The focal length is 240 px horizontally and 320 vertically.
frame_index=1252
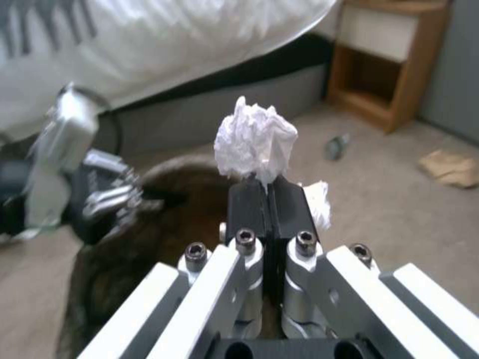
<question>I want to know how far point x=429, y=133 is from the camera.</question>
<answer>~4.3 ft.</answer>
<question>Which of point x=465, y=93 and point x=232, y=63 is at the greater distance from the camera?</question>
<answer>Point x=465, y=93.</answer>
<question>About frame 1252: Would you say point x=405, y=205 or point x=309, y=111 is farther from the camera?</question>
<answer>Point x=309, y=111.</answer>
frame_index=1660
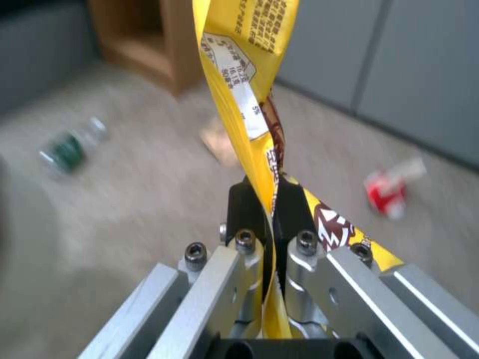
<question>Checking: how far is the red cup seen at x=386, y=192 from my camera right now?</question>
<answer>~2.1 ft.</answer>
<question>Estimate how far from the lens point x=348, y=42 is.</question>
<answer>~2.6 ft.</answer>
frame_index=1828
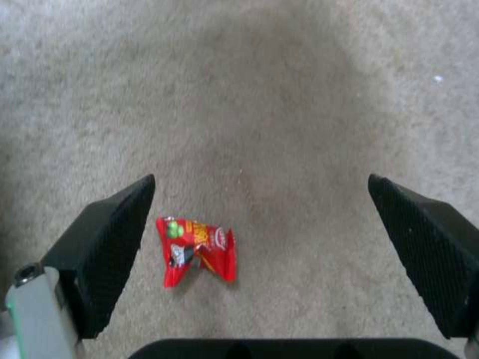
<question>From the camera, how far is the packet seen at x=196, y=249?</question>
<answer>~0.7 ft.</answer>
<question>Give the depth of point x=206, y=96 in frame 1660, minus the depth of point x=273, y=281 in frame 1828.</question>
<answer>2.4 ft.</answer>
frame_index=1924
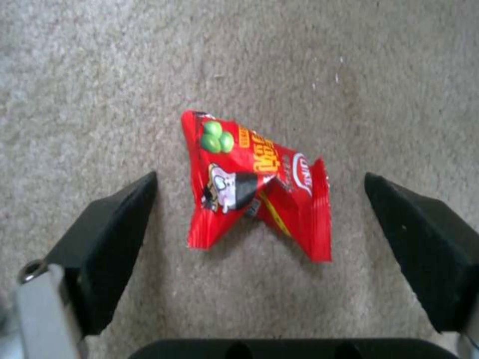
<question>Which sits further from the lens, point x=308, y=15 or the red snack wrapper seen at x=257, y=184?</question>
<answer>Point x=308, y=15.</answer>
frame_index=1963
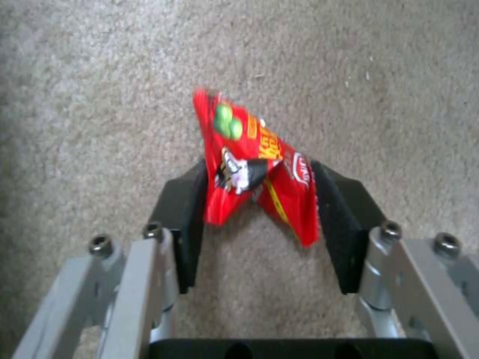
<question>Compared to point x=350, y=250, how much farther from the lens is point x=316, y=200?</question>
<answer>~0.1 ft.</answer>
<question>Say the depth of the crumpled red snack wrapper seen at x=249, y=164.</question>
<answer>~0.4 ft.</answer>
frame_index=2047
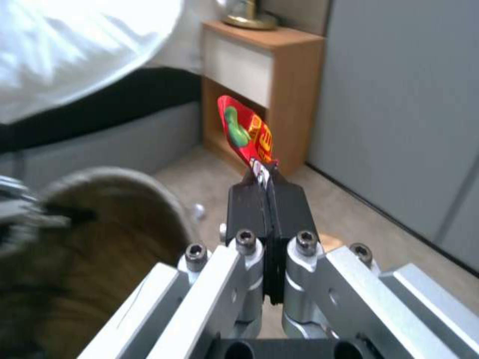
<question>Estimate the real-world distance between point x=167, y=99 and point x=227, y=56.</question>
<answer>~1.0 ft.</answer>
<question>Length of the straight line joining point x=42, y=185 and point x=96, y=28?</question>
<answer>~1.3 ft.</answer>
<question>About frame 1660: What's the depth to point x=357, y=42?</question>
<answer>~2.6 ft.</answer>
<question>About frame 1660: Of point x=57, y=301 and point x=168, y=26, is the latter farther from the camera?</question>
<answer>Yes.</answer>
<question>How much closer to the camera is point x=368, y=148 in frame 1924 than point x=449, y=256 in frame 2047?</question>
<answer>2.3 ft.</answer>
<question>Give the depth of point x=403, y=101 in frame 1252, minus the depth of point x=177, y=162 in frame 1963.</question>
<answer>3.7 ft.</answer>
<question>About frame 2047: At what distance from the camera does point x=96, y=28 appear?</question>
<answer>~2.3 ft.</answer>
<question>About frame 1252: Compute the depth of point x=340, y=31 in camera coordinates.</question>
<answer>~4.4 ft.</answer>
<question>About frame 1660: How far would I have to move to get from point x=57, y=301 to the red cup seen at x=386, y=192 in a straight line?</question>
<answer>~2.6 ft.</answer>
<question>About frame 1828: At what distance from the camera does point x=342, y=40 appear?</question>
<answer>~1.0 ft.</answer>
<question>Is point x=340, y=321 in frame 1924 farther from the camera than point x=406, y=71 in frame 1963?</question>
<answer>No.</answer>
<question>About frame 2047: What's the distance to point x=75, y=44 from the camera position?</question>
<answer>~2.2 ft.</answer>
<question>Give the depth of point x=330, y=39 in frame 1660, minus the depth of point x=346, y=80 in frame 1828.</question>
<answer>1.8 ft.</answer>
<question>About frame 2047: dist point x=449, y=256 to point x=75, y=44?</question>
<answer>~4.3 ft.</answer>
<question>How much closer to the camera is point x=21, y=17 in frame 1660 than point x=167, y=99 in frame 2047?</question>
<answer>0.9 ft.</answer>
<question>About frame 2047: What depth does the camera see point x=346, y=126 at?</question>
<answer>~3.3 ft.</answer>
